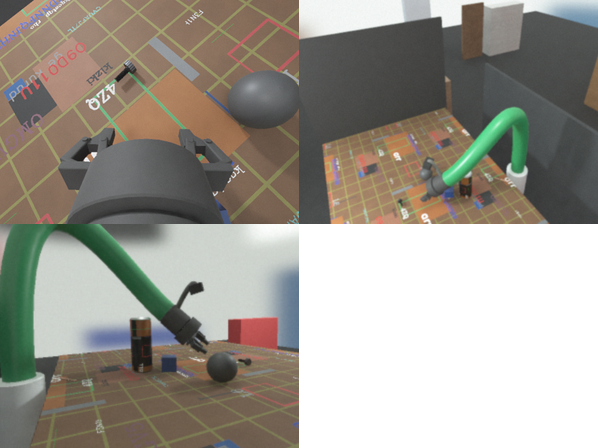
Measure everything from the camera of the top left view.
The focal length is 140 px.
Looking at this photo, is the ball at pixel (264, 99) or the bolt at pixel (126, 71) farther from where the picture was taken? The bolt
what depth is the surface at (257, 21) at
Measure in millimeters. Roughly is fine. 210mm
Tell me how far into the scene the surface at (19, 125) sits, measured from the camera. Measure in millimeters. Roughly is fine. 216mm
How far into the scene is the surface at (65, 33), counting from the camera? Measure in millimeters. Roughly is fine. 255mm
